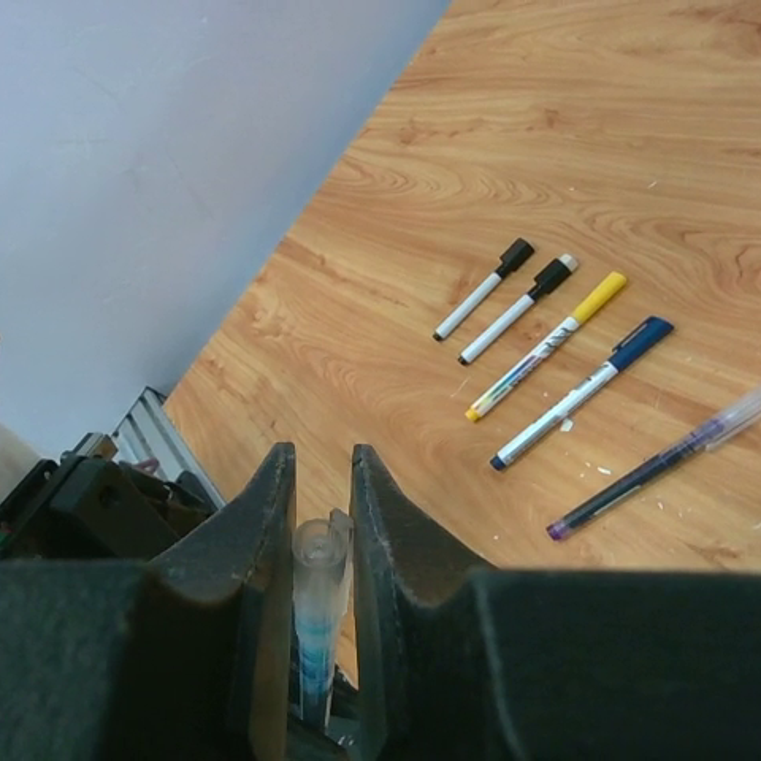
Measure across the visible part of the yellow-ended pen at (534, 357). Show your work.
Physical size ≈ 14.2 cm
Edges: (470, 419), (623, 274)
Size in pixels = sqrt((623 - 470)^2 + (419 - 274)^2) = 211 px
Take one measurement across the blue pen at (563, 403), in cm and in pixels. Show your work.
Physical size ≈ 13.8 cm
Edges: (492, 462), (664, 320)
Size in pixels = sqrt((664 - 492)^2 + (462 - 320)^2) = 223 px
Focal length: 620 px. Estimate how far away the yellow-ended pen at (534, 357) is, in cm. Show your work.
Depth = focal length * physical size / size in pixels = 620 * 14.2 / 211 = 41.7 cm
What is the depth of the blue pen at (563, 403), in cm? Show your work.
Depth = focal length * physical size / size in pixels = 620 * 13.8 / 223 = 38.4 cm
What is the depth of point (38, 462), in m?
0.200
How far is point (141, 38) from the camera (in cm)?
67.1
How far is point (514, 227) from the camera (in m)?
0.514
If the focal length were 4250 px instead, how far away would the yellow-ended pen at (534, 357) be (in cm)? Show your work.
Depth = focal length * physical size / size in pixels = 4250 * 14.2 / 211 = 286.0 cm
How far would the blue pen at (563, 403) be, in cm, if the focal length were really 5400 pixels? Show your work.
Depth = focal length * physical size / size in pixels = 5400 * 13.8 / 223 = 334.2 cm
